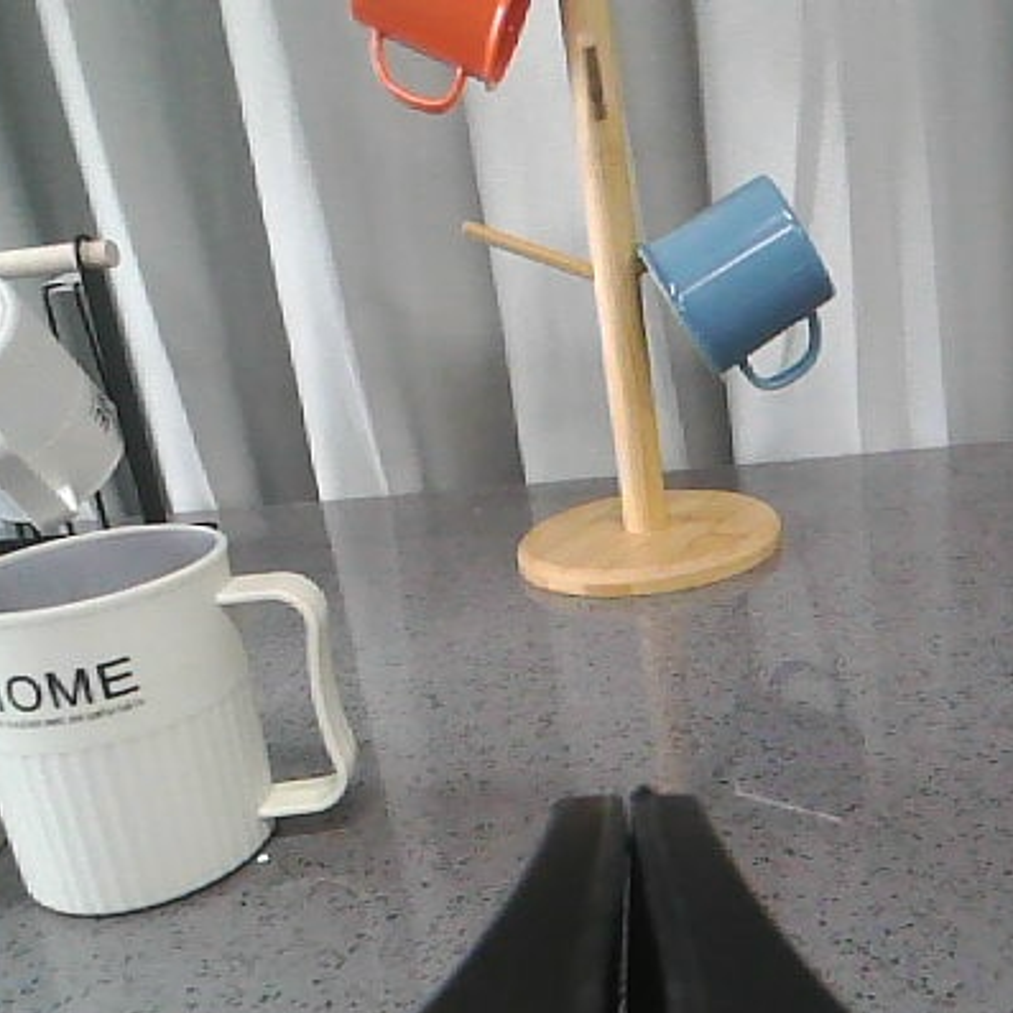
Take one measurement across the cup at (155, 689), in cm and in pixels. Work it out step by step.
Physical size: about 11.9 cm
Opposite edges: (101, 532), (221, 877)
Size in the image = sqrt((221 - 101)^2 + (877 - 532)^2) = 365 px
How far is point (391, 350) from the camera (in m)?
0.782
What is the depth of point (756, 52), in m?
0.677
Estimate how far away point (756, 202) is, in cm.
56.0
